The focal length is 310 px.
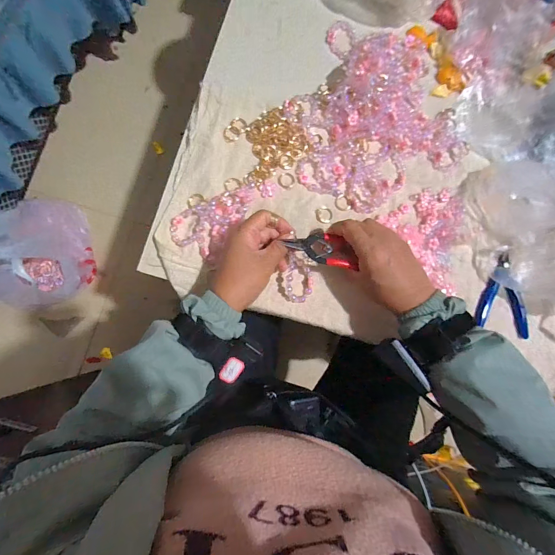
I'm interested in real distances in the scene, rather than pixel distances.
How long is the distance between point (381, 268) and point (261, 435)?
216mm

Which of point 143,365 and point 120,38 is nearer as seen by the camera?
point 143,365

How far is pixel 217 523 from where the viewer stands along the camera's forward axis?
0.644 feet

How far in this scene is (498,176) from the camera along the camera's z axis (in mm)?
437

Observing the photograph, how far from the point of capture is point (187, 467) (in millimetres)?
255

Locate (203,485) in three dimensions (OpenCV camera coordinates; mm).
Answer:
(-56, 157, 232)

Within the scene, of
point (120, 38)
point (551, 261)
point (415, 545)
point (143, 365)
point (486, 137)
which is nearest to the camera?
point (415, 545)

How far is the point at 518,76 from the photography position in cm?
44.2

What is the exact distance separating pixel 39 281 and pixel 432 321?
91.3 cm

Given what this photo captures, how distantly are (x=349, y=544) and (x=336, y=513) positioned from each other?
0.118ft

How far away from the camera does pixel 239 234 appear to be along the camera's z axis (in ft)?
1.153

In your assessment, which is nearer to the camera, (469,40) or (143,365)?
(143,365)

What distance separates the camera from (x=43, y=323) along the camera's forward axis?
88.4 cm

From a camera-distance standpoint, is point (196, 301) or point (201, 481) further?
point (196, 301)

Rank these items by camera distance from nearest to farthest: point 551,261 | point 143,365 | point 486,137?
point 143,365 < point 551,261 < point 486,137

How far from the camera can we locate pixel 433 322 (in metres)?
0.333

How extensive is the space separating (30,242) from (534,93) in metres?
1.028

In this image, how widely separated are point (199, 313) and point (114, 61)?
1023 mm

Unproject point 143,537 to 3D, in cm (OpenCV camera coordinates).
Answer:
(-7.7, 15.0, 17.7)

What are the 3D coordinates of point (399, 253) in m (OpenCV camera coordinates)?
(0.142, -0.027, 0.356)

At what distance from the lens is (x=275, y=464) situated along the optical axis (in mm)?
259

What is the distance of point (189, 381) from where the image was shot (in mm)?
313

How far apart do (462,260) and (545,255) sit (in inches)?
3.86
